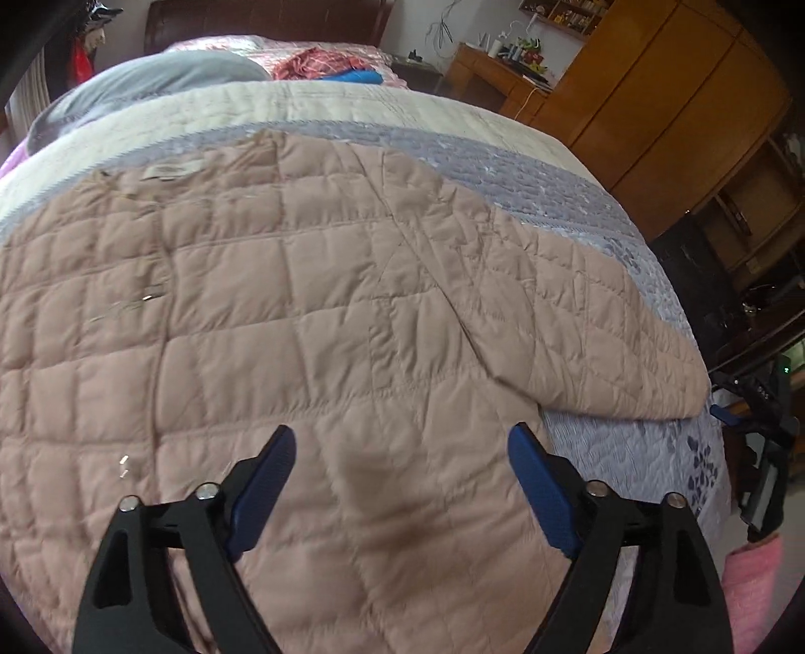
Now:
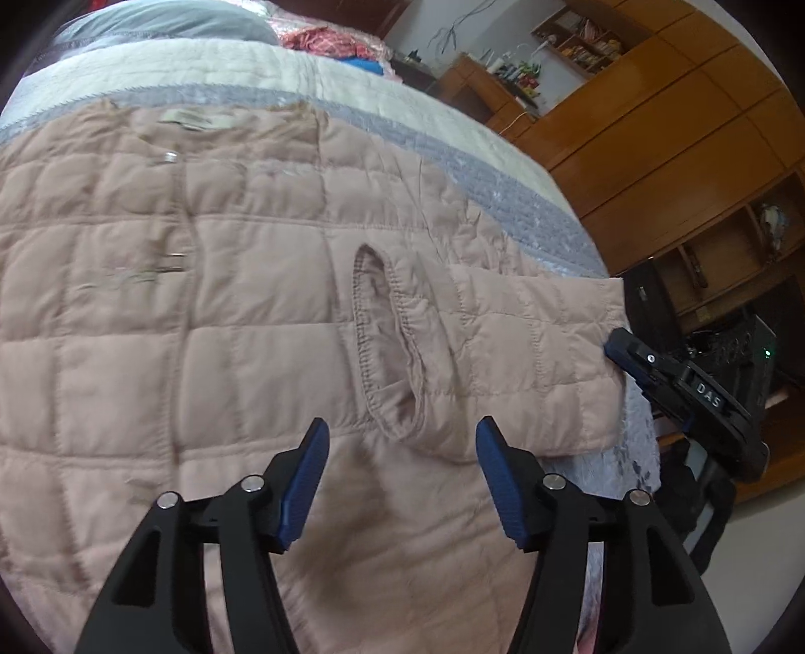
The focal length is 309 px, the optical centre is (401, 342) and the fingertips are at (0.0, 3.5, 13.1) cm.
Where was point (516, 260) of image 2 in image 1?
[506, 229]
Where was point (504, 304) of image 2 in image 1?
[482, 276]
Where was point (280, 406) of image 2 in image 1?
[237, 395]
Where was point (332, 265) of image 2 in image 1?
[287, 267]
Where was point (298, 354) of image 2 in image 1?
[251, 350]
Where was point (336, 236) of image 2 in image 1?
[293, 241]
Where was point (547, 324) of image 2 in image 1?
[549, 292]
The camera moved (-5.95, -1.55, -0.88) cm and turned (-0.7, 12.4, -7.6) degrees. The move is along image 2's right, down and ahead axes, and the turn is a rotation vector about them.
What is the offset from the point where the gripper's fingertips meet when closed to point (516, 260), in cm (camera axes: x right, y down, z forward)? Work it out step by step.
Same point in image 1: (506, 229)
Lens distortion: small
Corrected for the turn = (506, 229) rotated by (0.7, -12.4, 7.6) degrees = (449, 241)
Parallax in x = 449 − 516 = -67 px
Pixels from centre = 449 − 401 = 48 px
Depth = (focal length × move right − pixels from centre × move ahead) / parallax = (309 × (-5.95) − 48 × (-0.88)) / (-67) = (-1838.55 − (-42.24)) / (-67) = -1796.31 / (-67) = 26.8 cm
Right of the camera ≈ 10.8 cm
Down from the camera ≈ -7.7 cm
From the fingertips = (right, down, depth) − fingertips = (10.8, -7.7, 26.8) − (0.0, 3.5, 13.1) = (10.8, -11.2, 13.7) cm
Between the fingers? no
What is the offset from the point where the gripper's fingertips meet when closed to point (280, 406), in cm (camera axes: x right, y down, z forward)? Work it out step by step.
Same point in image 1: (237, 395)
Lens distortion: too large to triangulate
Depth by eye ≈ 12.2 cm
Right of the camera ≈ -5.1 cm
Down from the camera ≈ 2.7 cm
From the fingertips = (right, down, depth) − fingertips = (-5.1, 2.7, 12.2) − (0.0, 3.5, 13.1) = (-5.1, -0.8, -0.9) cm
Between the fingers? no
